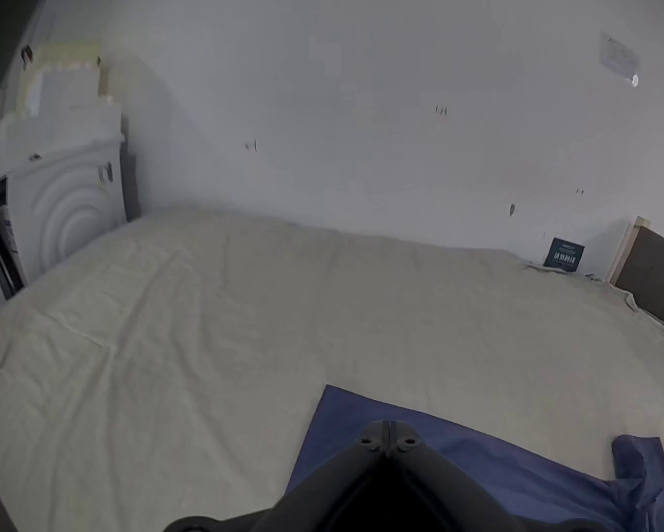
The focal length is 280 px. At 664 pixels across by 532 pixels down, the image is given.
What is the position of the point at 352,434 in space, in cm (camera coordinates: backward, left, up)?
(-29.9, -1.7, -20.1)

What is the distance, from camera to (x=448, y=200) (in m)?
0.929

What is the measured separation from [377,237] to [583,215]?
33.57 inches

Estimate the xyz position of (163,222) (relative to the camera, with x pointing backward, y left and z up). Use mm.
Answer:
(-935, 621, 169)

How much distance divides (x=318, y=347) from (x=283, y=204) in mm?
731

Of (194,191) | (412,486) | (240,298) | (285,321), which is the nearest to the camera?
(412,486)

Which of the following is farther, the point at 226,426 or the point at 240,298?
the point at 240,298

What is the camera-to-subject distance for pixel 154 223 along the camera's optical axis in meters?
0.933

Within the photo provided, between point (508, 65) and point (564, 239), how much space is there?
71.4 centimetres

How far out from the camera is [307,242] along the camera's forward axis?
33.37 inches

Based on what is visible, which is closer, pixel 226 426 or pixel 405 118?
pixel 226 426

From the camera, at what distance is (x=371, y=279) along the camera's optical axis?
65.9cm

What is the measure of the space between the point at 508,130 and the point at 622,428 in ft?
3.075

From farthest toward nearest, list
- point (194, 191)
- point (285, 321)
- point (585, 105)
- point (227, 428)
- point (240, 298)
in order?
point (194, 191) > point (585, 105) > point (240, 298) > point (285, 321) > point (227, 428)

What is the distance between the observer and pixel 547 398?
0.332 m

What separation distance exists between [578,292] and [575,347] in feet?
1.247

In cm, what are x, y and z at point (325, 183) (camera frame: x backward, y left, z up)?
(-99.5, 3.1, 29.5)

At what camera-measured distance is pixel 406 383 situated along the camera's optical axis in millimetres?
376

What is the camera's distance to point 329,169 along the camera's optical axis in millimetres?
974

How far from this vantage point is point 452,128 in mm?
829

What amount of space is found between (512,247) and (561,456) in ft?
2.862

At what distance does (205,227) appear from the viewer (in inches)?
35.59
